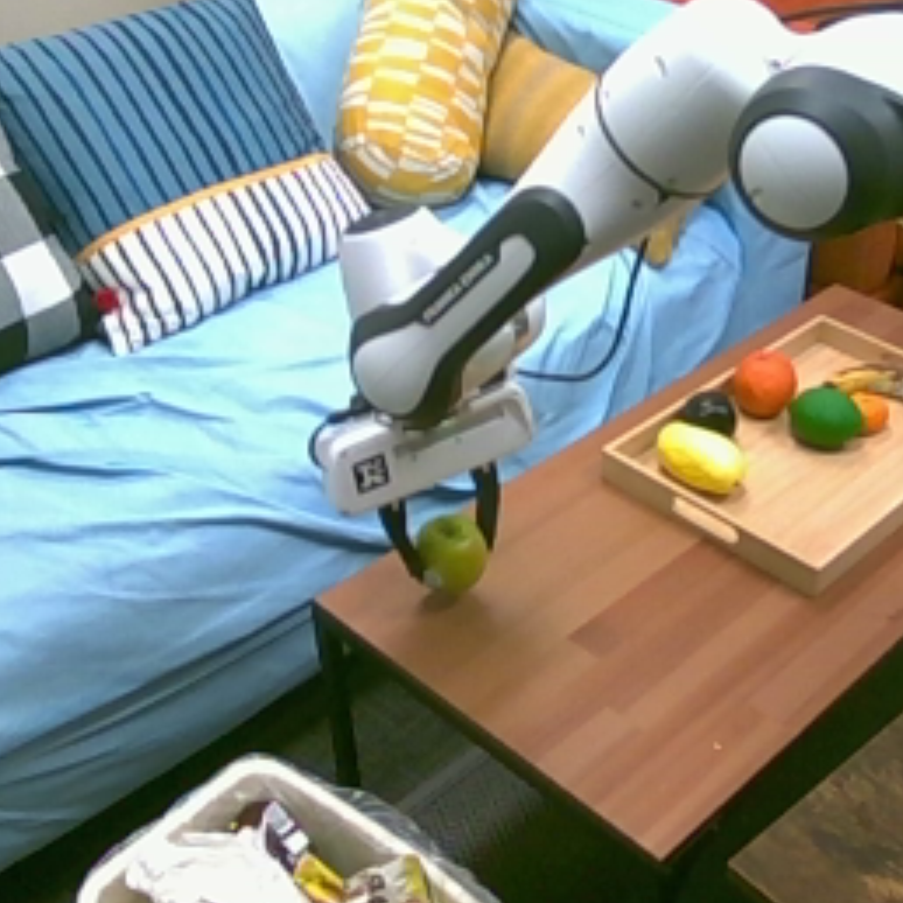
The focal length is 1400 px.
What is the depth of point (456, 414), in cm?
125.2
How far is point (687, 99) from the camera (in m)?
0.896
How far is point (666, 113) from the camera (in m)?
0.907
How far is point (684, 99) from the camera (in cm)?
89.7
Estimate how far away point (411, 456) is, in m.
1.243
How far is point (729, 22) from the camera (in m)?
0.879
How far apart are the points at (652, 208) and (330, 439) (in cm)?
40.1
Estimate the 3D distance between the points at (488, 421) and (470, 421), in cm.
1.7
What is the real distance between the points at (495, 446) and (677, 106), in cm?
46.4
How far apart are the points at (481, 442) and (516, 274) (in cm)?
32.0
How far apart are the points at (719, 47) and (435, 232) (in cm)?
34.5
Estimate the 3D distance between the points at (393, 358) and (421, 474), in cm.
22.5
